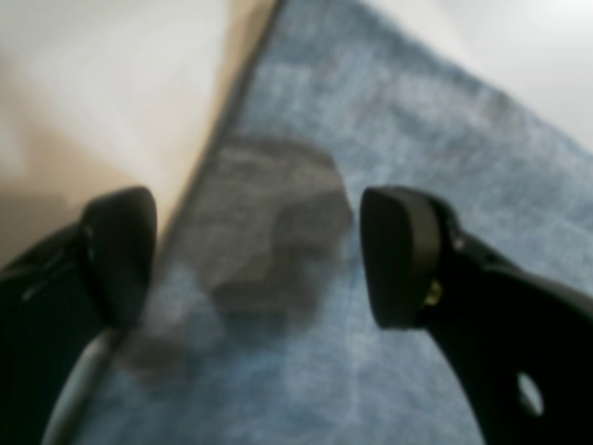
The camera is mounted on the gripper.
<question>Camera distance of the spot at (576, 69) in m? Leave out the unit.</question>
<answer>0.167</answer>
<question>how much deeper in the frame is the spot at (453, 42) than the spot at (126, 406)
(in m) Leave out the unit.</question>
<answer>0.038</answer>
<question>How far would I have to move to get from the spot at (576, 69) to the spot at (142, 390) in a straight line in m? Leave out the unit.</question>
<answer>0.234</answer>
